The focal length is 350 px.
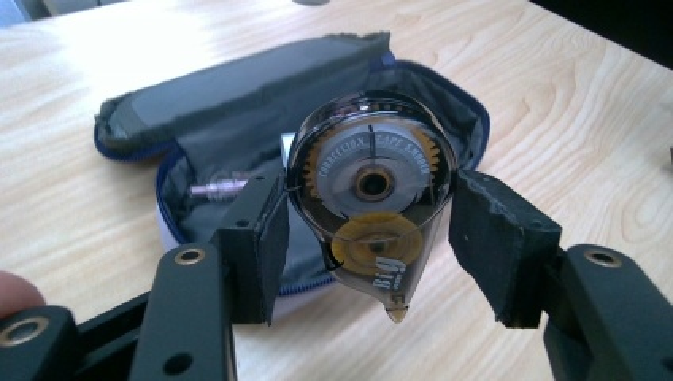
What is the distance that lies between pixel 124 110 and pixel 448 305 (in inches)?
9.56

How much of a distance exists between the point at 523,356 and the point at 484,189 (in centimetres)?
14.6

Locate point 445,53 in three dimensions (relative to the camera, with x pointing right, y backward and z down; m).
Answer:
(0.113, -0.357, -0.143)

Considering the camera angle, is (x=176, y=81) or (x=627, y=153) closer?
(x=176, y=81)

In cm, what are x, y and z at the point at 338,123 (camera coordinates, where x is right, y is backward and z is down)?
(0.1, -9.4, -1.9)

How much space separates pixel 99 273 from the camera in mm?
187

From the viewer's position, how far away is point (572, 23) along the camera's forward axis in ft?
1.409

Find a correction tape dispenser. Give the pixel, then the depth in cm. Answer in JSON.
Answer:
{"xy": [369, 215], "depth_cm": 9.8}

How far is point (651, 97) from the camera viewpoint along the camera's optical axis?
0.347m

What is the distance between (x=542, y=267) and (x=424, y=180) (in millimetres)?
36

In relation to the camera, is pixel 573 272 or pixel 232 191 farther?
pixel 232 191

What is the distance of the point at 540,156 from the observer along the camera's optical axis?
0.278 m

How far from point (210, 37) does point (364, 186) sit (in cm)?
30.7

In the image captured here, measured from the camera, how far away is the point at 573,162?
0.913 feet

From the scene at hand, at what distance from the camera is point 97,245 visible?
197 mm

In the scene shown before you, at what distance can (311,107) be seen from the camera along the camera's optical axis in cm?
24.7

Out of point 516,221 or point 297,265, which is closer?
point 516,221

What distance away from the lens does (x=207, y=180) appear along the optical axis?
21.5 cm
